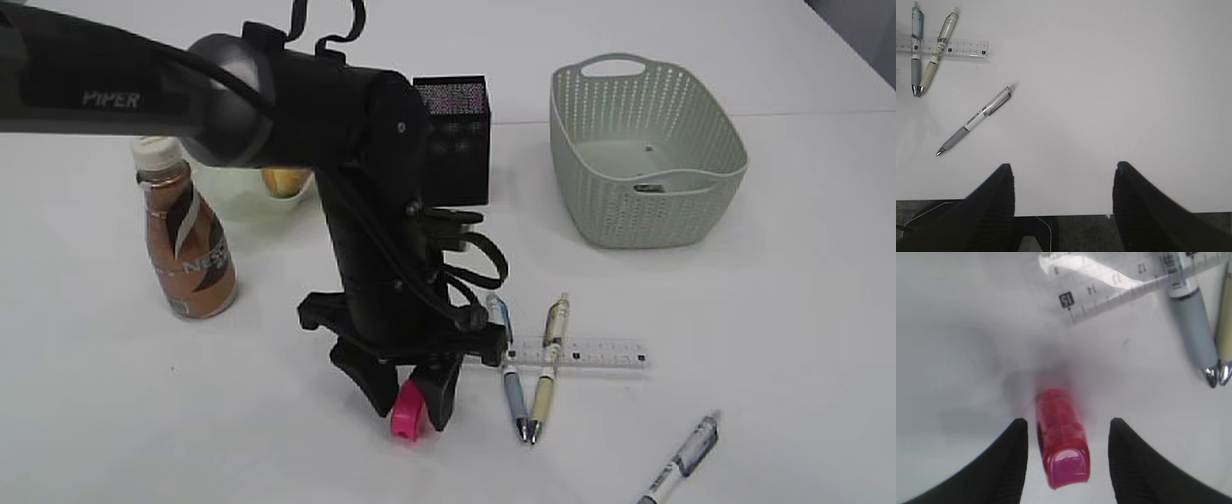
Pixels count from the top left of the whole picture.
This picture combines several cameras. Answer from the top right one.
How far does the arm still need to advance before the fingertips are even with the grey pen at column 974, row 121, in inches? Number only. 9
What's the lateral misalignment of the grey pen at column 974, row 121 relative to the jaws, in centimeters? 12 to the left
